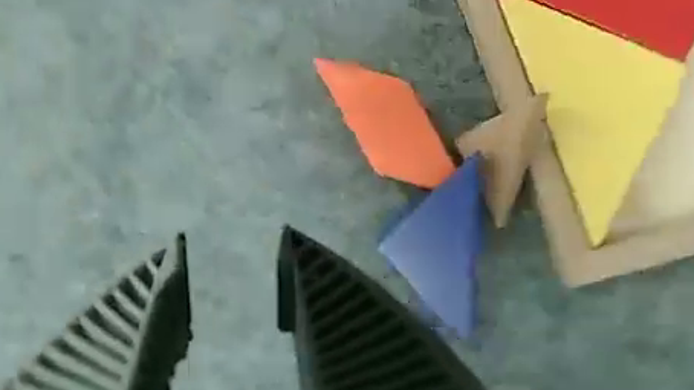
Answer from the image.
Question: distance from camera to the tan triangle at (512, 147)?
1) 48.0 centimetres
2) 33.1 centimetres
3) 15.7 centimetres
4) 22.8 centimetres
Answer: 4) 22.8 centimetres

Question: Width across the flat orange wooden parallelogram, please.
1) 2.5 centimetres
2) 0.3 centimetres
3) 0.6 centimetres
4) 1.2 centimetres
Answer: 1) 2.5 centimetres

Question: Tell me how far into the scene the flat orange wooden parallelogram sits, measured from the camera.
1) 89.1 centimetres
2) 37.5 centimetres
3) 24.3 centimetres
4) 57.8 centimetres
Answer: 3) 24.3 centimetres

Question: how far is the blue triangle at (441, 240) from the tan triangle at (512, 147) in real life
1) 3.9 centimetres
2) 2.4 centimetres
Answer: 1) 3.9 centimetres

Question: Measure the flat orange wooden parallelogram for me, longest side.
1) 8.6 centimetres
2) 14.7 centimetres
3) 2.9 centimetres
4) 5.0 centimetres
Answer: 4) 5.0 centimetres

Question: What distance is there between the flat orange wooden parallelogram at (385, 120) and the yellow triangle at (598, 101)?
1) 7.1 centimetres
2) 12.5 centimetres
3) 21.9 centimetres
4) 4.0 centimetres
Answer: 1) 7.1 centimetres

